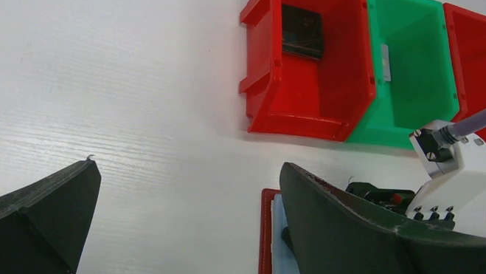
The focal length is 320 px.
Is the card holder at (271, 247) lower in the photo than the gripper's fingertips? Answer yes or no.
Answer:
Yes
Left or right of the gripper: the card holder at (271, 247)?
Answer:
right
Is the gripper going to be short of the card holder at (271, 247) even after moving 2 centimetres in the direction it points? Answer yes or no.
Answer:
Yes
